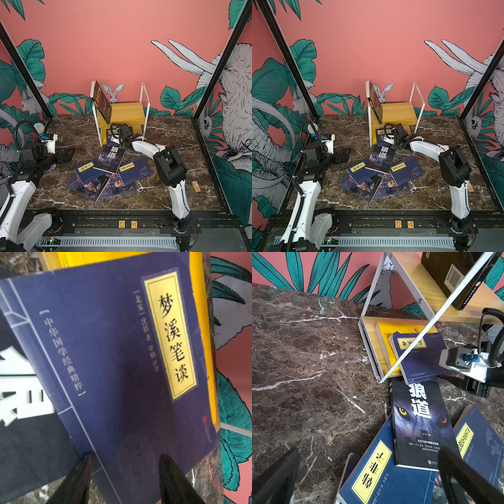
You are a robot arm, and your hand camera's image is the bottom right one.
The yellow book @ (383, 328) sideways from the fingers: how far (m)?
Right 0.048 m.
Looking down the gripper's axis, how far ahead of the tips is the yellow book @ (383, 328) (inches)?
Around 13.6 in.
